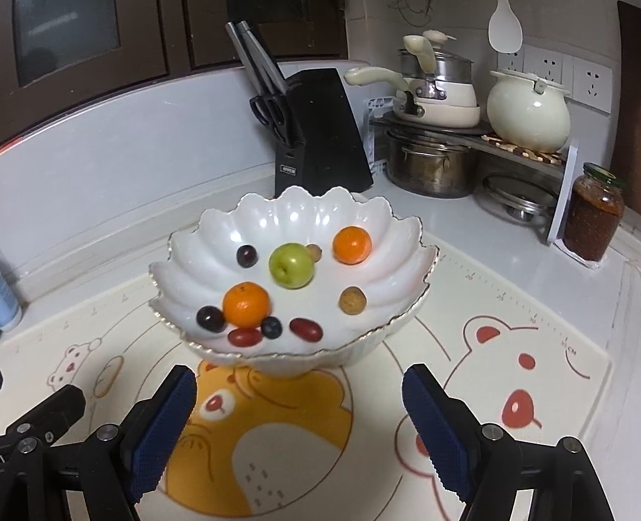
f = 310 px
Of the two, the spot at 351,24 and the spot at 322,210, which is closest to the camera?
The spot at 322,210.
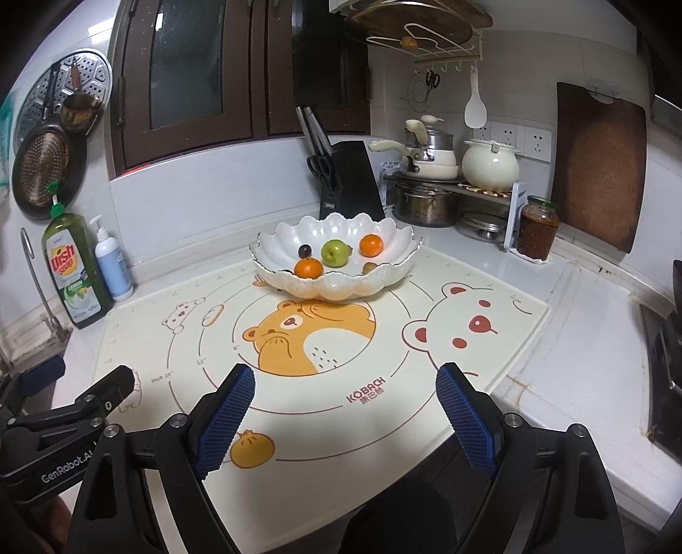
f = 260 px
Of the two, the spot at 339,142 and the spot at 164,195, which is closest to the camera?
The spot at 164,195.
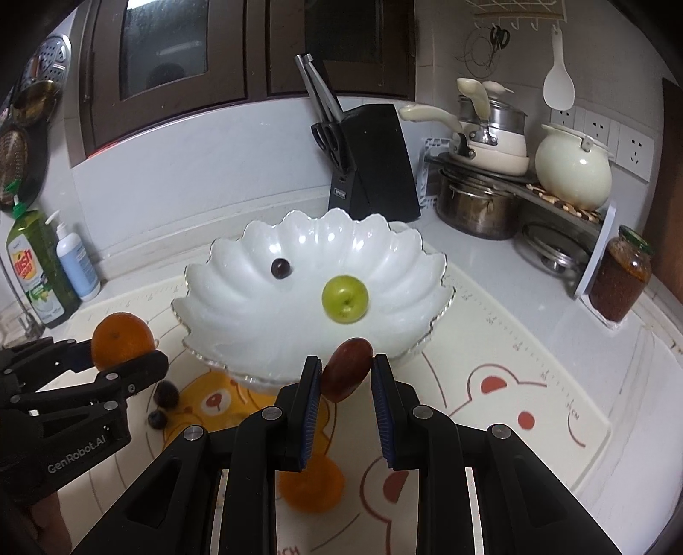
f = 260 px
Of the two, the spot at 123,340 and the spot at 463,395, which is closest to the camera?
The spot at 123,340.
